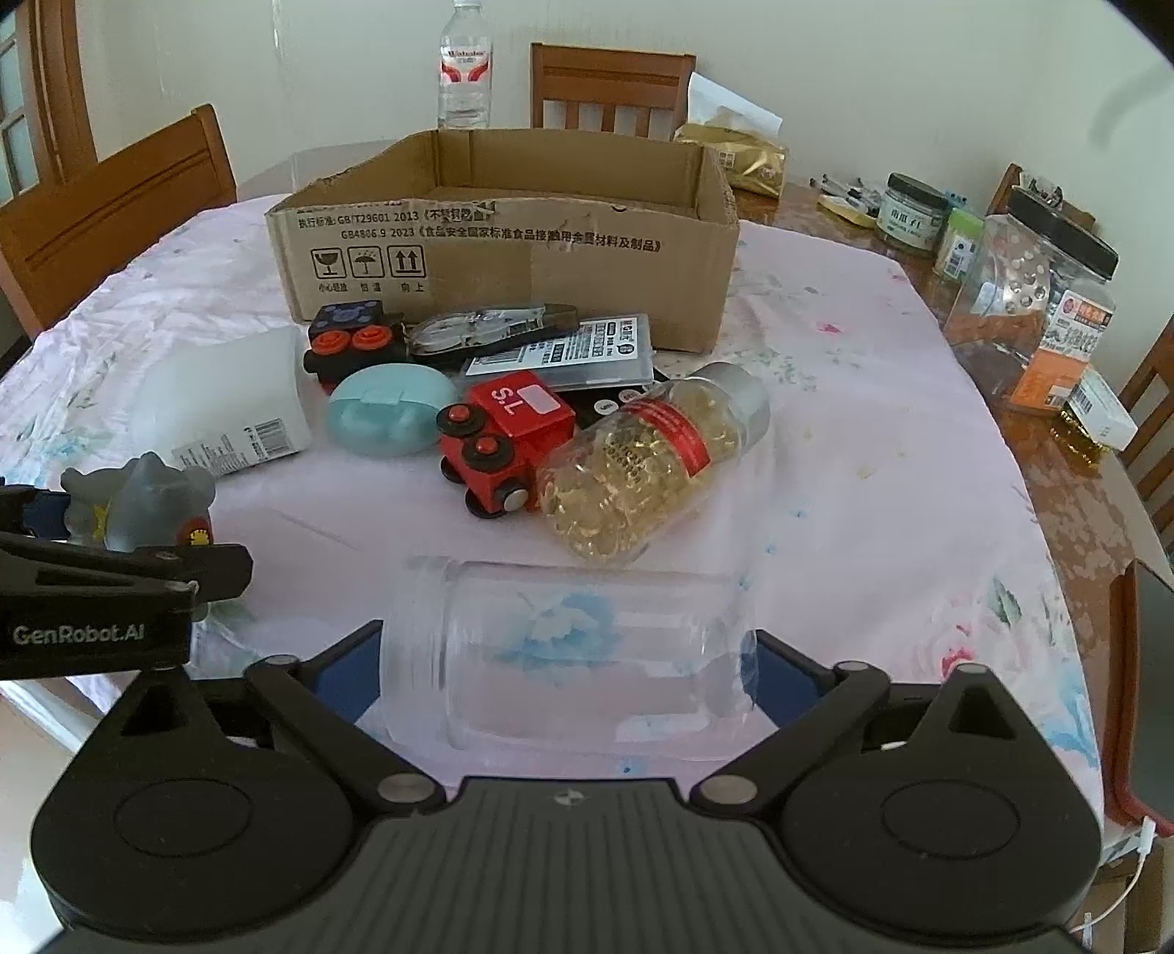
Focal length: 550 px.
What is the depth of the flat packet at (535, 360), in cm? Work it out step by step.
Physical size ≈ 8.5 cm
Opposite edges: (463, 368), (652, 349)
Size in the image = √((652 − 463)² + (368 − 349)²) = 190 px
Depth = focal length × physical size ÷ size in the image = 550 × 8.5 ÷ 190 = 24.6 cm
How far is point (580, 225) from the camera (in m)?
0.231
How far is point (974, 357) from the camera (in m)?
0.295
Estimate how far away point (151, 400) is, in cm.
18.7
